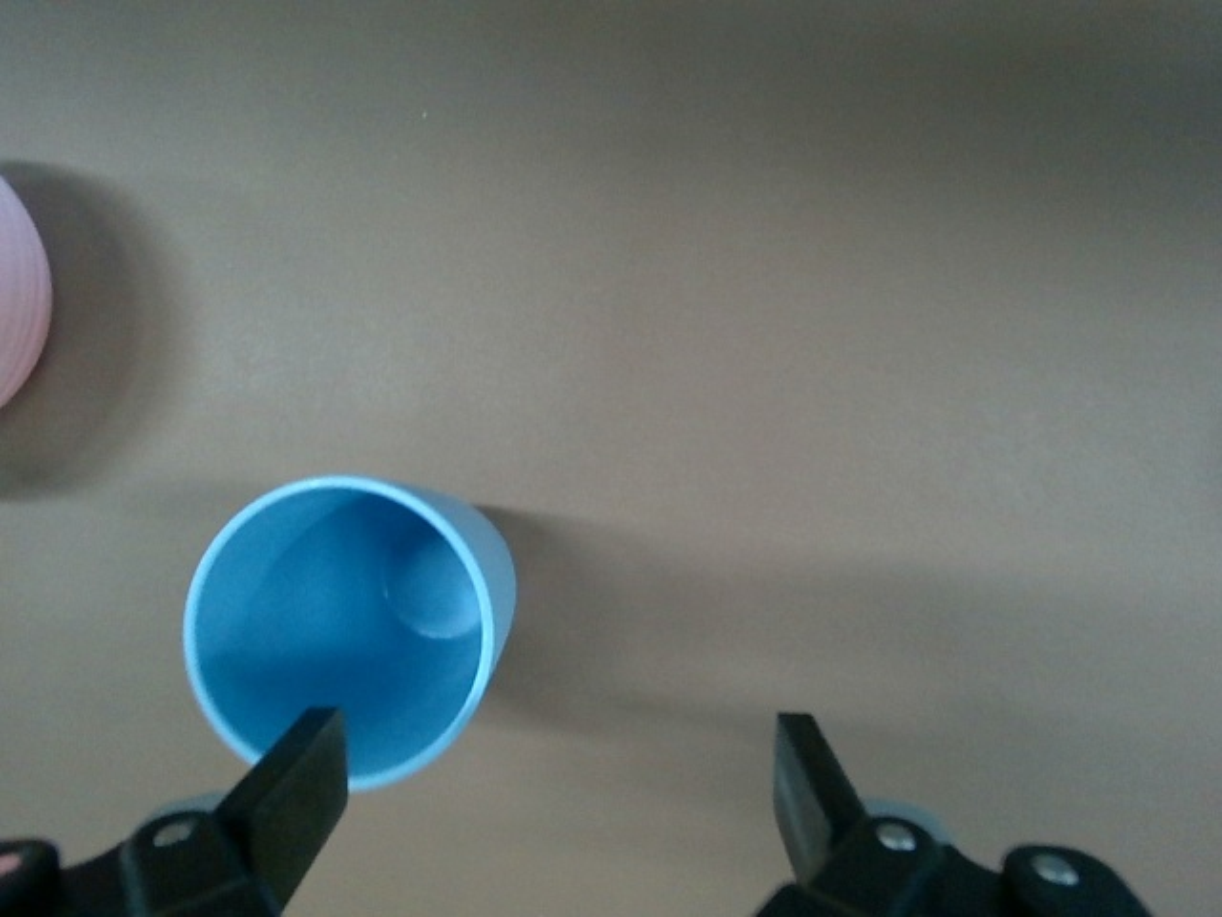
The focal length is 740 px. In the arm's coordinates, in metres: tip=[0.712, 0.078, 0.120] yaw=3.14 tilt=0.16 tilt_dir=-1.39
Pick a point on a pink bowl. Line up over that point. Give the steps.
Pink bowl: at (23, 258)
Spot straight below the gripper: (596, 628)
Error right in the image ≈ -0.195 m
Error up in the image ≈ 0.138 m
Image right, in the arm's axes = (cos(yaw), sin(yaw)) = (cos(3.14), sin(3.14)) = (-1.000, 0.002)
Image up, in the arm's axes = (-sin(yaw), cos(yaw)) = (-0.002, -1.000)
Move = error right · image right + error up · image up = -0.195 · (-1.000, 0.002) + 0.138 · (-0.002, -1.000) = (0.195, -0.138) m
New position = tip + move = (0.712, 0.078) + (0.195, -0.138) = (0.907, -0.060) m
Length of the move = √(0.195² + (-0.138)²) = 0.239 m
Lined up before moving (within 0.02 m)? 0.239 ≥ 0.02, so no
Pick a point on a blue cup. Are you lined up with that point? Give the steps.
Blue cup: at (358, 597)
Spot straight below the gripper: (596, 628)
Error right in the image ≈ -0.087 m
Error up in the image ≈ 0.016 m
Image right, in the arm's axes = (cos(yaw), sin(yaw)) = (cos(3.14), sin(3.14)) = (-1.000, 0.002)
Image up, in the arm's axes = (-sin(yaw), cos(yaw)) = (-0.002, -1.000)
Move = error right · image right + error up · image up = -0.087 · (-1.000, 0.002) + 0.016 · (-0.002, -1.000) = (0.087, -0.016) m
New position = tip + move = (0.712, 0.078) + (0.087, -0.016) = (0.799, 0.062) m
Length of the move = √(0.087² + (-0.016)²) = 0.088 m
Lined up (within 0.02 m)? 0.088 ≥ 0.02, so no
